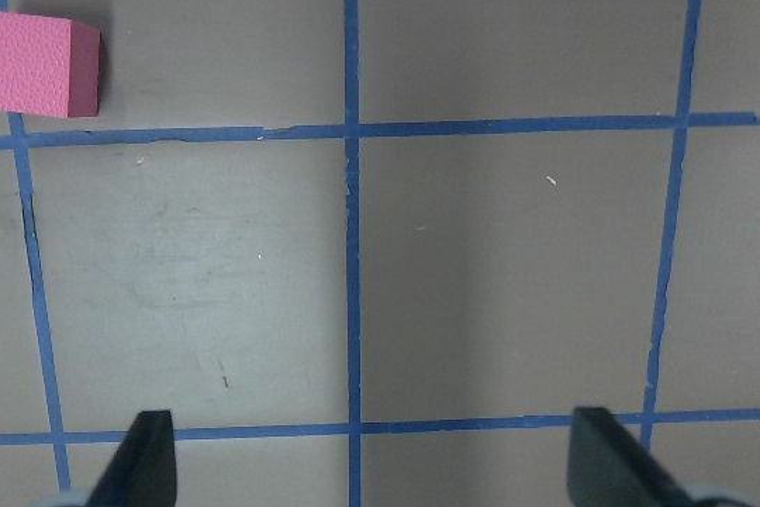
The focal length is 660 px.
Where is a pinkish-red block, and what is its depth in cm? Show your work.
Pixel: (34, 61)
Opposite edges: (29, 115), (40, 15)
Apparent size = sqrt((40 - 29)**2 + (115 - 15)**2) = 101 px
Actual size ~ 6.0 cm
Distance = focal length * actual size / apparent size = 660 * 6.0 / 101 = 39.2 cm
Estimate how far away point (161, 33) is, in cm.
46.1
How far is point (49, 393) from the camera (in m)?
0.53
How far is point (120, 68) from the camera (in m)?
0.47
